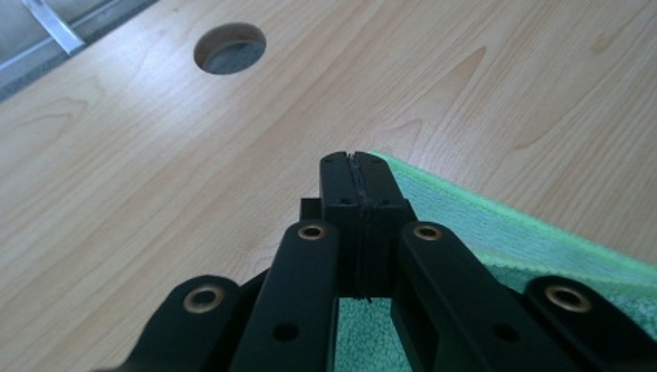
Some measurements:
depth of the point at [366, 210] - 3.5 inches
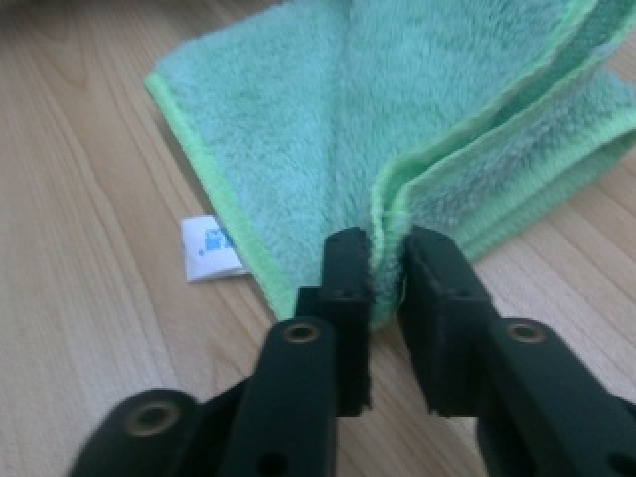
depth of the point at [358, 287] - 3.0 inches
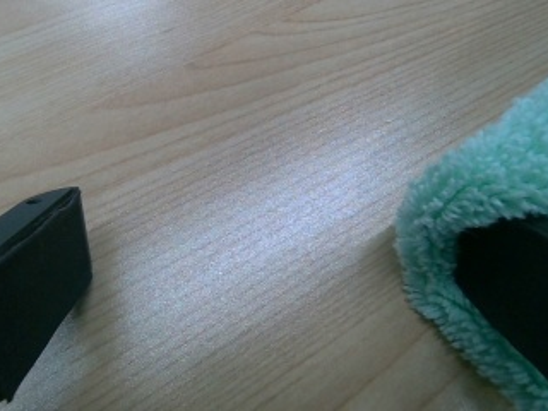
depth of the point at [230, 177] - 4.2 inches
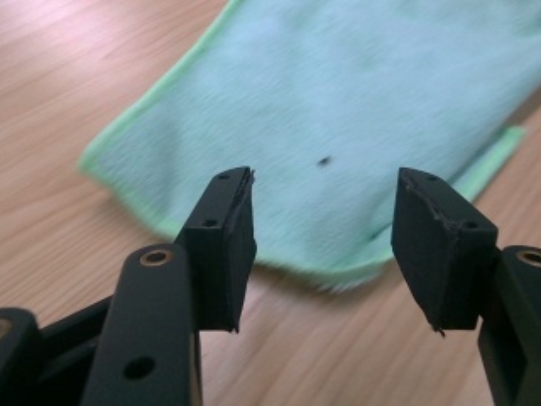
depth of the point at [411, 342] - 5.4 inches
